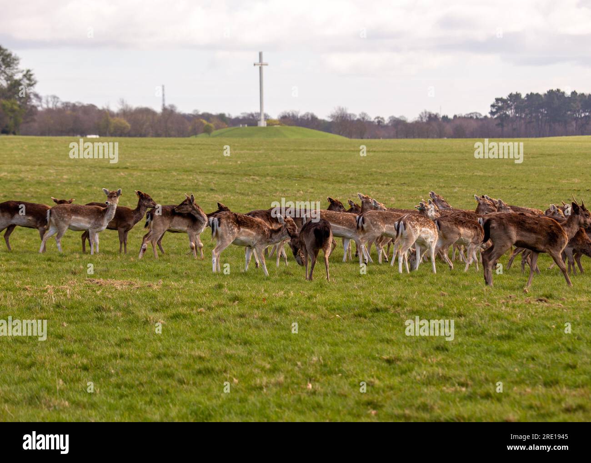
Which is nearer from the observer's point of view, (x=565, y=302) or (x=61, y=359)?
(x=61, y=359)

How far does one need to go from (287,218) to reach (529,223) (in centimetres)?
568

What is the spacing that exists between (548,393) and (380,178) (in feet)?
112

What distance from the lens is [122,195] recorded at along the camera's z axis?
31.1 metres

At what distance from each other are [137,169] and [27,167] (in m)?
6.87

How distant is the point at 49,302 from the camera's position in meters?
11.1

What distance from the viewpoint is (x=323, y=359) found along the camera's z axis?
319 inches

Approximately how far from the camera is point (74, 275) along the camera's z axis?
45.9ft

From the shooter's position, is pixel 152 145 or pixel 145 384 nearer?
pixel 145 384

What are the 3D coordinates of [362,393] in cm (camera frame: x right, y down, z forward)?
(75, 182, 701)

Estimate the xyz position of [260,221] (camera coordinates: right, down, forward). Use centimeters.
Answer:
(-85, -24, 1512)

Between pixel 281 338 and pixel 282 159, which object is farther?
pixel 282 159

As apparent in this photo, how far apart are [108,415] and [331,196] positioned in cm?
2556

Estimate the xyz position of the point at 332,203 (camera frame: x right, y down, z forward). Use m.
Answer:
(1.15, -0.86, 19.33)

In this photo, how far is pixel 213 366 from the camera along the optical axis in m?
7.99

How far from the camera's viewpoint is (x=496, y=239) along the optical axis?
12.4 m

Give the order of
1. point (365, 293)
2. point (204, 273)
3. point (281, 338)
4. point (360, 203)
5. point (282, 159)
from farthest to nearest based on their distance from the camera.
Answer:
point (282, 159) > point (360, 203) > point (204, 273) > point (365, 293) > point (281, 338)

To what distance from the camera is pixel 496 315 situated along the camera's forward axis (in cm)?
966

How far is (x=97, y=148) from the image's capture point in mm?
55312

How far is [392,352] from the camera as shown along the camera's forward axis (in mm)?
8266

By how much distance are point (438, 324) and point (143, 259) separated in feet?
31.3
